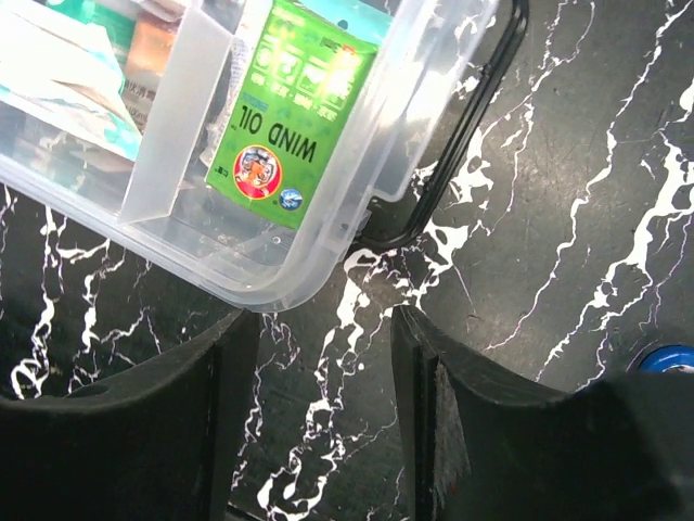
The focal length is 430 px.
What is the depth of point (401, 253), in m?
0.248
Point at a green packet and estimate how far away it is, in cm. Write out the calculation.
Position in the image: (309, 67)
Edge pixels: (244, 206), (327, 22)
Span in the image = √((327 - 244)² + (206 - 22)²) = 202 px
Real span ≈ 5.4 cm
Depth = focal length · real span / span in the image = 430 · 5.4 / 202 = 11.5 cm
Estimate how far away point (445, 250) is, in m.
0.243
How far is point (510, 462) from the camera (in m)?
0.056
